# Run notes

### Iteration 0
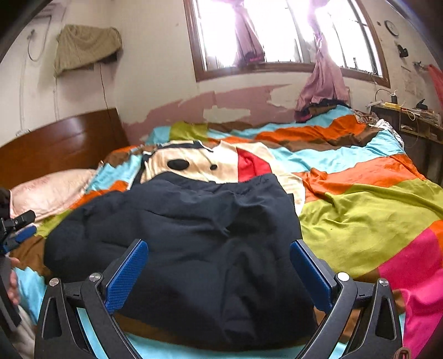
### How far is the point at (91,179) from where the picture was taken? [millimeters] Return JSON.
{"estimate_mm": 742}

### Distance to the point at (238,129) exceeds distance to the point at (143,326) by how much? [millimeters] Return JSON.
{"estimate_mm": 952}

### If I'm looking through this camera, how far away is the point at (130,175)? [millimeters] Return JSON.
{"estimate_mm": 673}

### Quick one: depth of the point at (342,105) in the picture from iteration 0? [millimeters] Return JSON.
{"estimate_mm": 822}


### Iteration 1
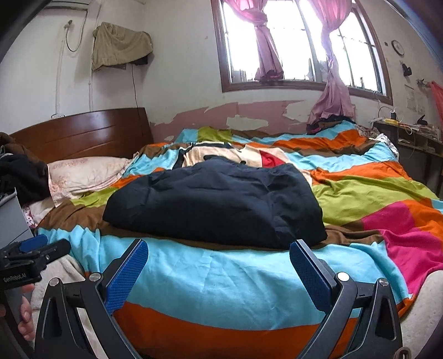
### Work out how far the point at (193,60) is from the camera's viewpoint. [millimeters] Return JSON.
{"estimate_mm": 1301}

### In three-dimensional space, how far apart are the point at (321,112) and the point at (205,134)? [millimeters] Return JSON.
{"estimate_mm": 1022}

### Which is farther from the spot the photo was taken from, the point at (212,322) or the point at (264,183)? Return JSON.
{"estimate": "point at (264,183)"}

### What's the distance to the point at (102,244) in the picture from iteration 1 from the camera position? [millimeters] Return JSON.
{"estimate_mm": 315}

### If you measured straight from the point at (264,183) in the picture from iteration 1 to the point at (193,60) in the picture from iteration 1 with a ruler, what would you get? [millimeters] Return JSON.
{"estimate_mm": 1641}

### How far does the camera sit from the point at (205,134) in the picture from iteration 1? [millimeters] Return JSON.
{"estimate_mm": 1308}

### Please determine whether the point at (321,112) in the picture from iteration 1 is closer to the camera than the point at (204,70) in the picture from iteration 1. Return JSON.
{"estimate": true}

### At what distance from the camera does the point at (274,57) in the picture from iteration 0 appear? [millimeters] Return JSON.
{"estimate_mm": 968}

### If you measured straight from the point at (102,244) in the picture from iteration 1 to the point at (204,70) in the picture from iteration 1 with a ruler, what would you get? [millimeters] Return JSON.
{"estimate_mm": 1644}

